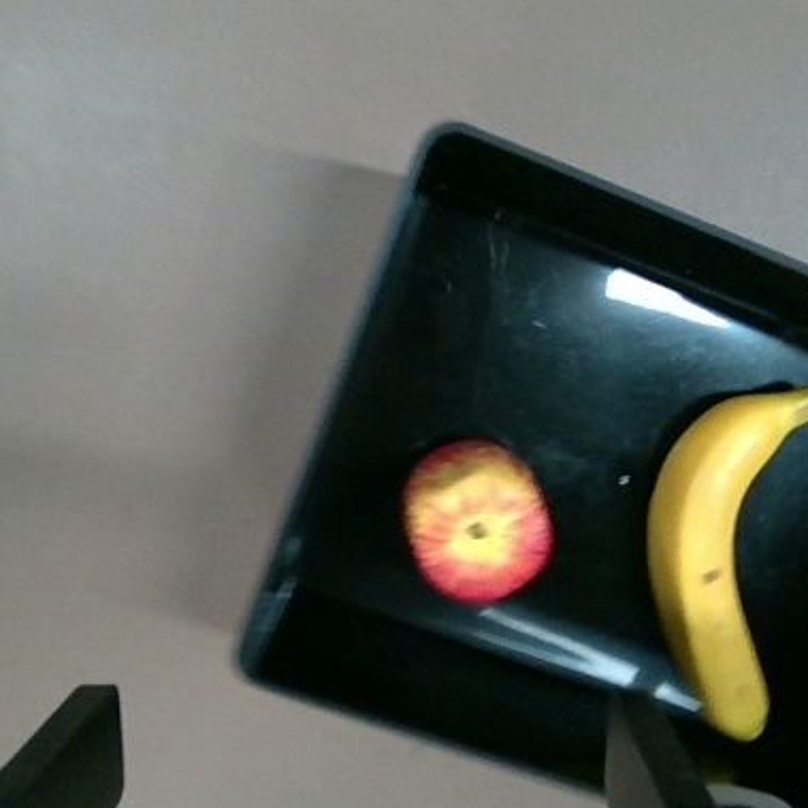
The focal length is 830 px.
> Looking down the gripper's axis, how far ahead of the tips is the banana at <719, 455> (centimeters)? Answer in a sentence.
Depth-wise, along the approach, the banana at <719, 455> lies in front of the fingers by 23.8 cm.
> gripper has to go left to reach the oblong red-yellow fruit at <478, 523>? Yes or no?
no
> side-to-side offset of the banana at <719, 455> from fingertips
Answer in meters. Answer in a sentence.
The TCP must translate sideways to align with the banana at <719, 455>, by 0.156 m right.
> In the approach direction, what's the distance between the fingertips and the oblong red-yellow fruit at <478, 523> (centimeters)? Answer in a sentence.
In the pointing direction, the distance still to close between the jaws and the oblong red-yellow fruit at <478, 523> is 20.8 cm.
